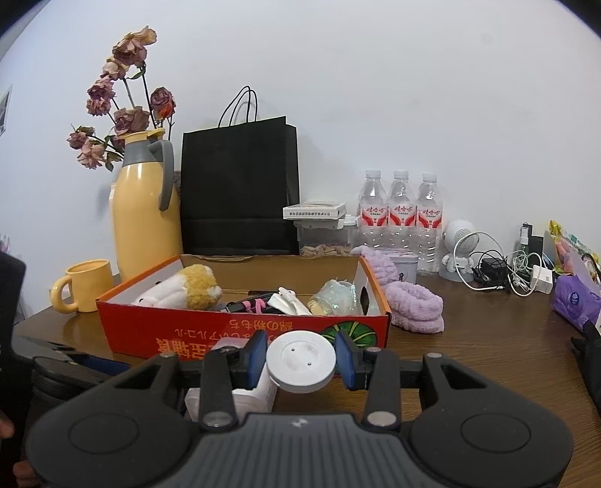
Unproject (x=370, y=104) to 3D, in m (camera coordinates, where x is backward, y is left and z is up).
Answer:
(-0.540, -0.157, 0.377)

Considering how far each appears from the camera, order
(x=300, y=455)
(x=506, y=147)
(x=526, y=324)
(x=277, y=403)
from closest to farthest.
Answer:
(x=300, y=455), (x=277, y=403), (x=526, y=324), (x=506, y=147)

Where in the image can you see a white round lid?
(301,362)

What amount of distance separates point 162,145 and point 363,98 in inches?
17.39

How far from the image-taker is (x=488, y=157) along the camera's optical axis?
51.5 cm

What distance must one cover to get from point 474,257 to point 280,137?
497 mm

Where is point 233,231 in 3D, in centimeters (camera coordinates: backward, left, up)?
(-56.6, 14.0, 8.1)

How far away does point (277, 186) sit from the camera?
1.698ft

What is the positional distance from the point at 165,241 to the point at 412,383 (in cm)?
48.5

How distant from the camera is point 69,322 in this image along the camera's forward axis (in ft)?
1.158

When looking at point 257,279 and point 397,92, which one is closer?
point 257,279

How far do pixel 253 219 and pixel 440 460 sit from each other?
1.777ft

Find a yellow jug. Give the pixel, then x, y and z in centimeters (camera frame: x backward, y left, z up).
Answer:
(147,225), at (-43.7, 27.2, 7.9)

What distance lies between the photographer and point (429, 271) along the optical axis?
1.915 ft

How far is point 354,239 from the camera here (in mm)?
520

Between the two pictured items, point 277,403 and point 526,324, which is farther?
point 526,324

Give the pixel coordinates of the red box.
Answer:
(240, 330)

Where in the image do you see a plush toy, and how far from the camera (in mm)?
[188,287], 311 mm

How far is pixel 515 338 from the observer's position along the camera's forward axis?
29.8cm

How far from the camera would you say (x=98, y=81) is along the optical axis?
0.373 m

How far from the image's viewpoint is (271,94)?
0.573 meters
